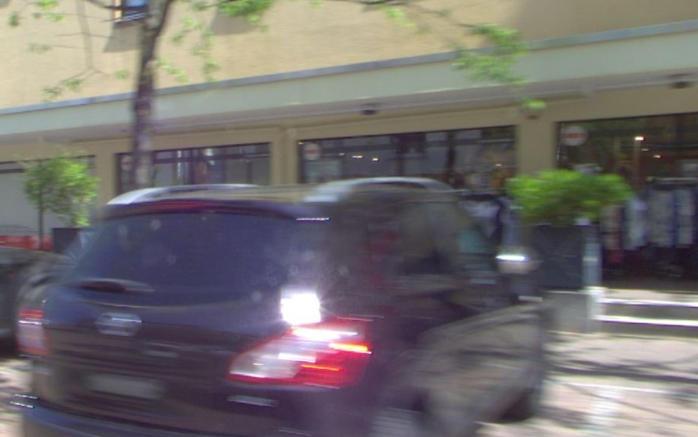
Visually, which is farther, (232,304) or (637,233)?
(637,233)

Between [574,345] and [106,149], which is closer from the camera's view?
[574,345]

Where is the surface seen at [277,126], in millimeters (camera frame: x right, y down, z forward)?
(-1380, -1667, 14151)

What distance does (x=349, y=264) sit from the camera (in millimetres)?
3006

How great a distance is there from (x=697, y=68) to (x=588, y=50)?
1210mm

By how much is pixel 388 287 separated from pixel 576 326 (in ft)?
20.0

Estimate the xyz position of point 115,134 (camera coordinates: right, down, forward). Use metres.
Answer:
(-4.95, -1.72, 15.40)

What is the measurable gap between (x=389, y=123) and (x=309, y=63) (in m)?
1.98

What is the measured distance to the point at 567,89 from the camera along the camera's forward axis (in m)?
11.2

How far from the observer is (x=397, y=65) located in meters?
10.9

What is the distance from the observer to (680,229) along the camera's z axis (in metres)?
10.6

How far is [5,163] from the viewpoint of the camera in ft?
57.7

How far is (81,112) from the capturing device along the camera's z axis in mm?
13497

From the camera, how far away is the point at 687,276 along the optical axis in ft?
37.9

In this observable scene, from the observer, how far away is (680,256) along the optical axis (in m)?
11.1

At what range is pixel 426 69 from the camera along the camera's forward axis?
1080 centimetres

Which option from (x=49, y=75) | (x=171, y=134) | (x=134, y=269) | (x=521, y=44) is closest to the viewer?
(x=134, y=269)

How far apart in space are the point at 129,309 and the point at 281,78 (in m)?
11.9

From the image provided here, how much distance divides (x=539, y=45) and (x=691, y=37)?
167cm

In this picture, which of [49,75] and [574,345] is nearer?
[574,345]

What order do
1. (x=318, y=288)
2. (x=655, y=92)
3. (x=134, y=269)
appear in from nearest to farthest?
(x=318, y=288) → (x=134, y=269) → (x=655, y=92)

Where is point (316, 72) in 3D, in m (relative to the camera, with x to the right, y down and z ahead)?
(-0.51, -2.14, 11.51)

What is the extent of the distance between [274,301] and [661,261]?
9503mm
